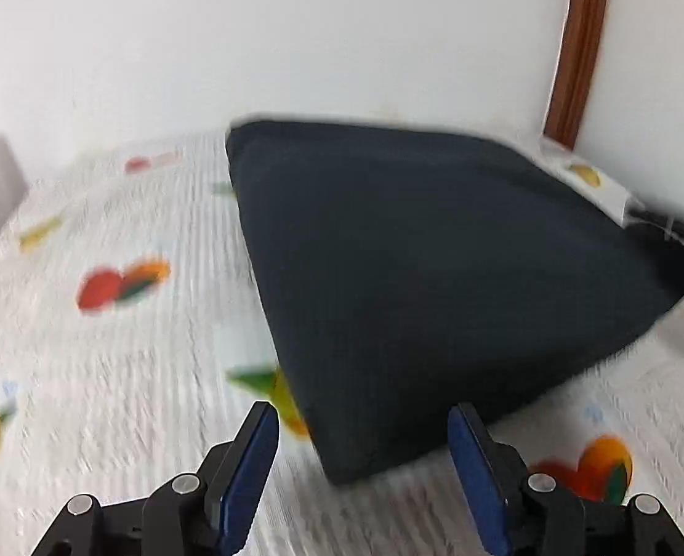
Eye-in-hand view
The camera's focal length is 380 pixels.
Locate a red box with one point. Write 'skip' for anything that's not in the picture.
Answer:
skip
What is the Euclidean distance between the surface at x=454, y=473 and the surface at x=221, y=188? In meters, please. A rough figure will do. Number only.
Answer:
0.33
Give a pixel on the fruit-print tablecloth, and its distance along the optical axis in meters. Write 'skip' for anything that's not in the picture.
Answer:
x=110, y=396, 0.18 m
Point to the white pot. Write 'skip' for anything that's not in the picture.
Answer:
skip
